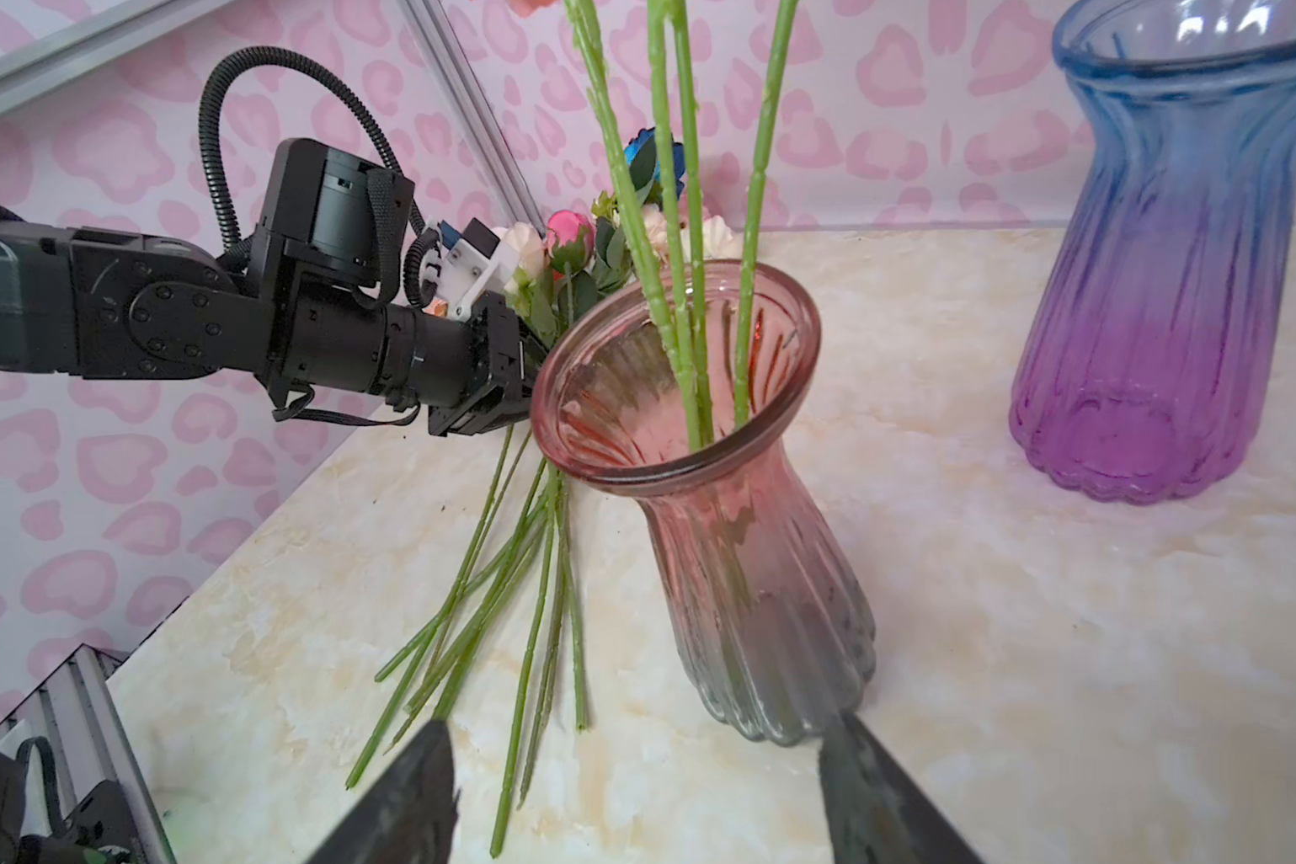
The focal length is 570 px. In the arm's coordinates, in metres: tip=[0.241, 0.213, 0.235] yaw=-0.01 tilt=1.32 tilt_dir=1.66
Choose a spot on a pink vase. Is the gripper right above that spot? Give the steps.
Pink vase: pixel (760, 586)
Going straight down, the gripper lands: below the picture
Gap right in the picture ≈ 0.014 m
Gap up in the picture ≈ 0.088 m
Picture right, in the arm's axes = (cos(yaw), sin(yaw)) = (cos(-0.01), sin(-0.01)) = (1.000, -0.010)
Picture up, in the arm's axes = (-sin(yaw), cos(yaw)) = (0.010, 1.000)
Move = gap right × picture right + gap up × picture up = 0.014 × (1.000, -0.010) + 0.088 × (0.010, 1.000) = (0.015, 0.088) m
Goal = tip + move = (0.241, 0.213) + (0.015, 0.088) = (0.256, 0.301) m
Length of the move = √(0.015² + 0.088²) = 0.089 m
Lined up (within 0.02 m)? 0.089 ≥ 0.02, so no
